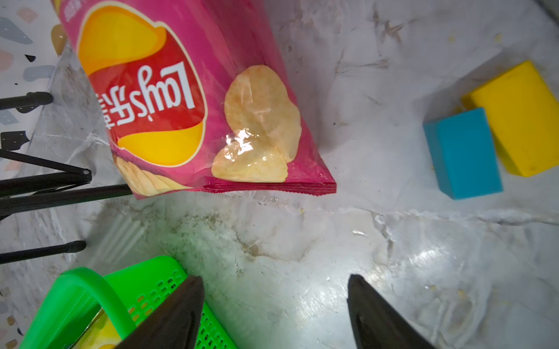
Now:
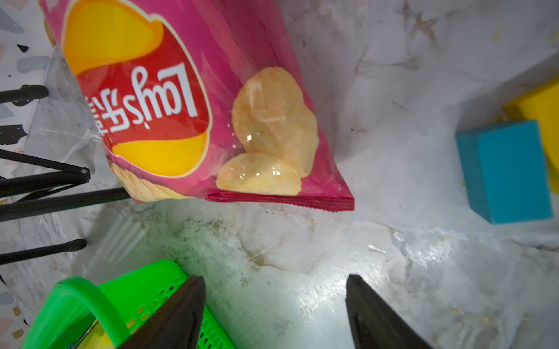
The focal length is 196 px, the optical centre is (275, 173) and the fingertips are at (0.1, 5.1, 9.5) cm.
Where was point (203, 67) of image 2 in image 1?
[199, 64]
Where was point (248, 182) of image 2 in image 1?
[240, 169]
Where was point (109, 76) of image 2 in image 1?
[118, 75]
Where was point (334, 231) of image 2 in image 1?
[322, 218]
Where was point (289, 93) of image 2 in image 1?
[274, 87]
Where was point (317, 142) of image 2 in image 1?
[300, 131]
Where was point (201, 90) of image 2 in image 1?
[197, 85]
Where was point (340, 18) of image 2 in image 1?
[320, 25]
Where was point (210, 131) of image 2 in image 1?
[205, 121]
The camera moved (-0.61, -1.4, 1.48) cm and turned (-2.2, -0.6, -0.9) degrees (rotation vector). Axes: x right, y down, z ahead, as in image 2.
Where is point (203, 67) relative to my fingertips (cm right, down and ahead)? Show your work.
In image 1: (199, 64)
Lens distortion: small, but non-square pixels can throw off triangulation
Depth ≈ 8.8 cm
Right of the camera ≈ -3.2 cm
Down from the camera ≈ -4.5 cm
From the fingertips = (right, down, depth) − fingertips = (-3.2, -4.5, 8.8) − (0.1, 5.1, 9.5) = (-3.3, -9.6, -0.7) cm
Between the fingers? no
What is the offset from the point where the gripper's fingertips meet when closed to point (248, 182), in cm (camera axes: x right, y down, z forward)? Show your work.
In image 1: (240, 169)
Lens distortion: small
Corrected for the turn = (240, 169) rotated by (2.2, 0.6, 0.9) degrees = (242, 161)
Parallax in y = 161 − 182 = -21 px
Pixels from centre = 161 − 173 = -12 px
Depth = (focal length × move down − pixels from centre × move ahead) ÷ parallax = (196 × (-1.4) − (-12) × 1.48) ÷ (-21) = (-274.4 − (-17.76)) ÷ (-21) = -256.64 ÷ (-21) = 12.2 cm
Right of the camera = (x − centre x) × depth ÷ focal length = (248 − 275) × 12.2 ÷ 196 = -1.7 cm
Down from the camera = (y − centre y) × depth ÷ focal length = (182 − 173) × 12.2 ÷ 196 = 0.6 cm
From the fingertips = (right, down, depth) − fingertips = (-1.7, 0.6, 12.2) − (0.1, 5.1, 9.5) = (-1.8, -4.5, 2.7) cm
Between the fingers? no
